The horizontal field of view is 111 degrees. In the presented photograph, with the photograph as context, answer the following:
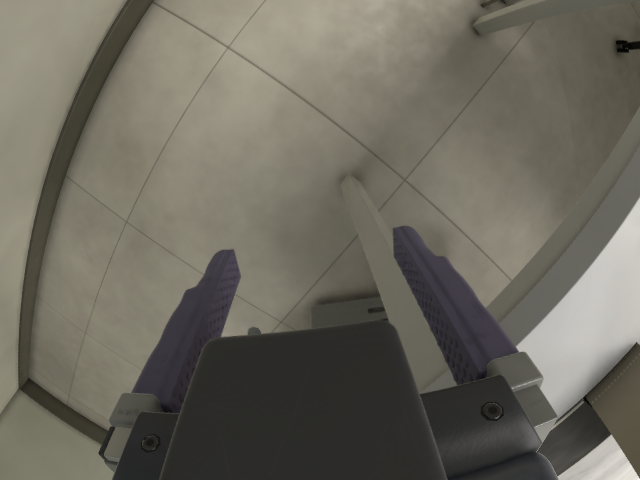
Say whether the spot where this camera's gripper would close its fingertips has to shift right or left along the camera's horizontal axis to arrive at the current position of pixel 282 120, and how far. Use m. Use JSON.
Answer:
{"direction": "left", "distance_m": 0.095}

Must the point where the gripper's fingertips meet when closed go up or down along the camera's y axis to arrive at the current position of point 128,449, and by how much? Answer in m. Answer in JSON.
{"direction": "down", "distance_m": 0.036}

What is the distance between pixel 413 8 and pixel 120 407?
958 millimetres

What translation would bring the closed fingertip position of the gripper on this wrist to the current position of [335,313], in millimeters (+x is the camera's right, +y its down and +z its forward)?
(48, 209, 786)

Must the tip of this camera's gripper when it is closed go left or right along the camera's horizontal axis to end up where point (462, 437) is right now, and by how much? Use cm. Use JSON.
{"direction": "right", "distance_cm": 2.8}

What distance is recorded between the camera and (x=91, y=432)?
1.30m

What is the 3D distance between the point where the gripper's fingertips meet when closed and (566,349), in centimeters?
19.1

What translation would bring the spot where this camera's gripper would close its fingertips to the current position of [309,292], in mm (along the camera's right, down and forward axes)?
(-30, 158, 860)

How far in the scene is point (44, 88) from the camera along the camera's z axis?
1.697 feet

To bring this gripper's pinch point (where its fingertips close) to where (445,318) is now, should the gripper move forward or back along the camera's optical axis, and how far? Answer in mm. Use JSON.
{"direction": "back", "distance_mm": 72}

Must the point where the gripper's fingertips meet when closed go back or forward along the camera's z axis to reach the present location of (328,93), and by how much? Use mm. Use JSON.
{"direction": "forward", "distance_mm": 626}

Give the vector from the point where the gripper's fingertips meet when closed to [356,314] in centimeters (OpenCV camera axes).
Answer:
(10.8, 20.9, 76.8)

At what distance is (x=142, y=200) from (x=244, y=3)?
0.63 metres

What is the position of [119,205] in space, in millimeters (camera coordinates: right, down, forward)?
(-618, -106, 888)

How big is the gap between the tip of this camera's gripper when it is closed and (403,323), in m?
0.19

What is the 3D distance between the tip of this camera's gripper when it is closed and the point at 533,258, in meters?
0.17

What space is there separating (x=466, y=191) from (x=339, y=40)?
21.98 inches

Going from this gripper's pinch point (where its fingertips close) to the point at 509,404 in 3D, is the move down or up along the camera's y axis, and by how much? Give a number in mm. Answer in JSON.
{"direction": "down", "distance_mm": 25}

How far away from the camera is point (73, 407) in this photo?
131.2 centimetres

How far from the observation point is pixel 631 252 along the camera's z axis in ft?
0.49
